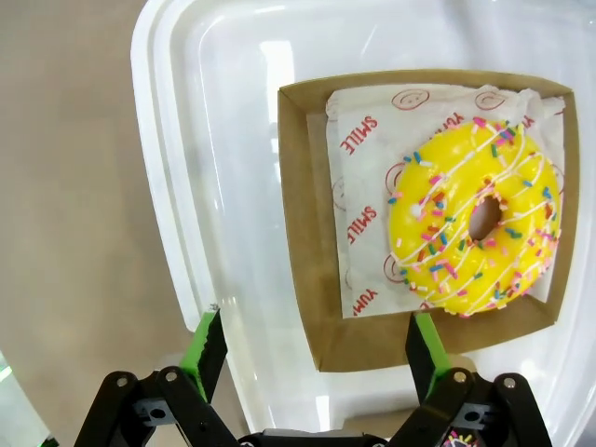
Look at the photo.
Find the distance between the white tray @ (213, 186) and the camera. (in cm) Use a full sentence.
The camera is separated from the white tray @ (213, 186) by 16.2cm.
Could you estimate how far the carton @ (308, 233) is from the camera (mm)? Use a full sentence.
Measured from the camera, the carton @ (308, 233) is 157mm away.
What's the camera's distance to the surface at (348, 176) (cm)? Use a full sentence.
Seen from the camera, the surface at (348, 176) lies at a depth of 16.2cm.
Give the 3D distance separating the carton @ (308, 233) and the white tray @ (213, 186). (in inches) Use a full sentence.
The vector from the carton @ (308, 233) to the white tray @ (213, 186) has a length of 2.1in.
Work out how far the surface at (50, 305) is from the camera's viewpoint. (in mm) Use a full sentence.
The distance between the lens and the surface at (50, 305) is 193mm.
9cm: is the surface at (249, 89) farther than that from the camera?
Yes.
